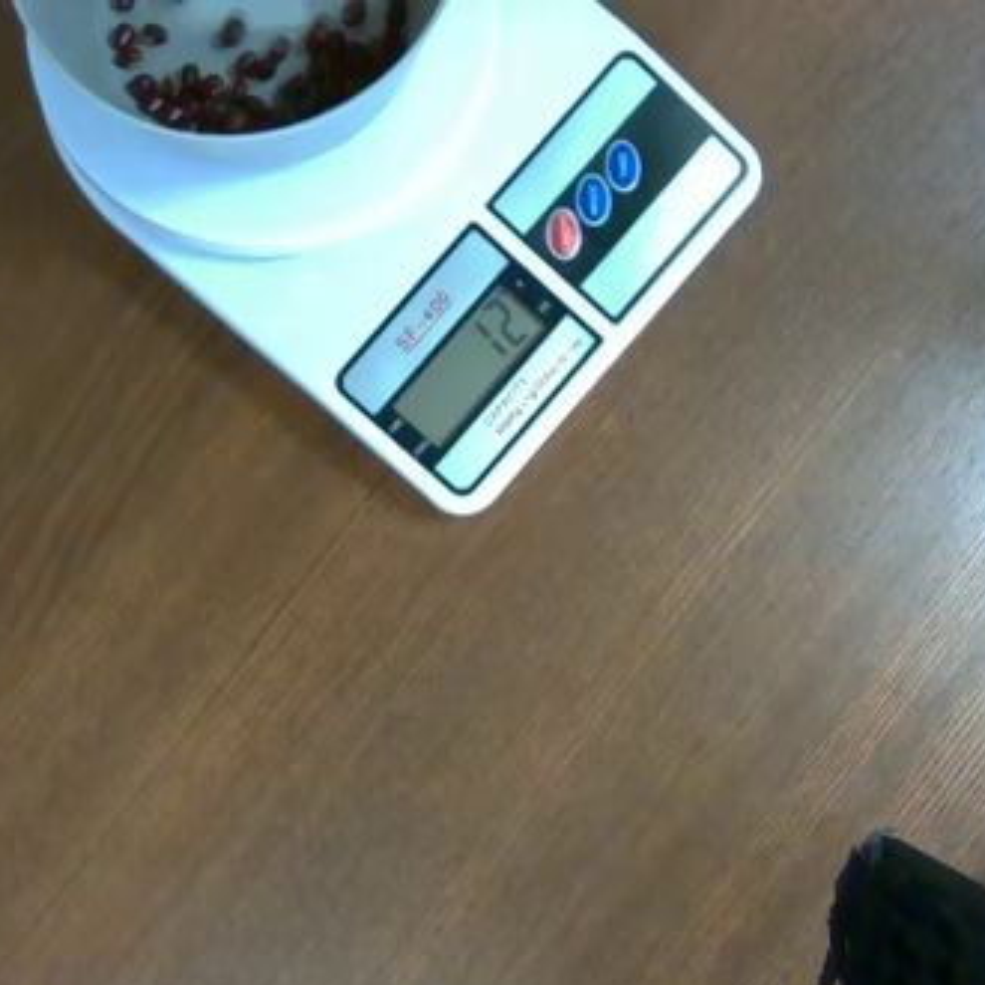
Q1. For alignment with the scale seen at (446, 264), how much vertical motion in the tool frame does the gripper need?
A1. Up: 1.6 cm

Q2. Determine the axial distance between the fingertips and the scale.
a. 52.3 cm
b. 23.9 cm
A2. b. 23.9 cm

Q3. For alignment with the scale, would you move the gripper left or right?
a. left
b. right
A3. b. right

